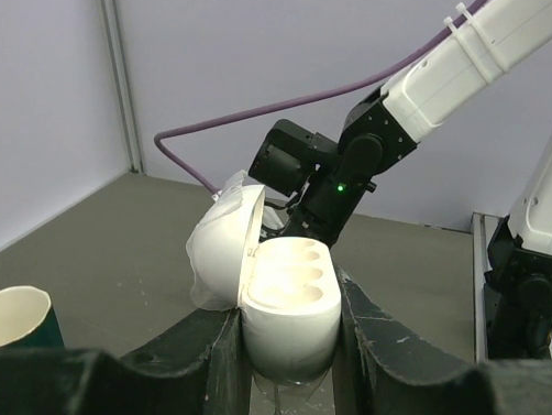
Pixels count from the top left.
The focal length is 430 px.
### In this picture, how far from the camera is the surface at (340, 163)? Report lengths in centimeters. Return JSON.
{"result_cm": 42.2}

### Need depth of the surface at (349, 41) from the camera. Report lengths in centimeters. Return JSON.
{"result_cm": 72.1}

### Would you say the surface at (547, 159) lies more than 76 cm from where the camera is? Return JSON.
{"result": false}

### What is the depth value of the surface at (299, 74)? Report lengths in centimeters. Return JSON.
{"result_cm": 77.6}

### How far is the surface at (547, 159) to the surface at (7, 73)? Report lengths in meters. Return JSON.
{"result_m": 0.751}

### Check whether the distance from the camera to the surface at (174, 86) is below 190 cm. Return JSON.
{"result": true}

